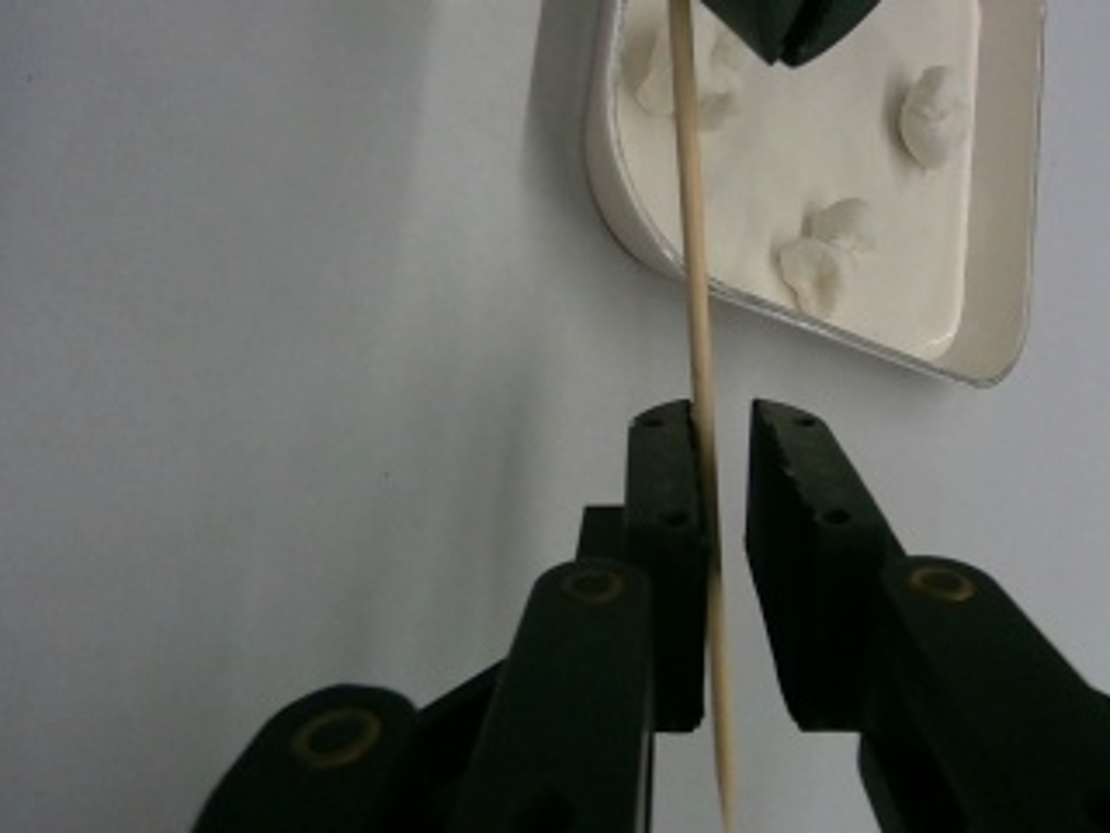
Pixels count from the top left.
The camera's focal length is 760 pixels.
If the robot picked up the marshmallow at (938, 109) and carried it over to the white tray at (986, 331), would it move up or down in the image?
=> down
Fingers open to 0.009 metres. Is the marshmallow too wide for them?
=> yes
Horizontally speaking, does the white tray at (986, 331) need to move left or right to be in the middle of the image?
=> left
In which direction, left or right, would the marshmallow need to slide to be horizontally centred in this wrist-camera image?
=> left
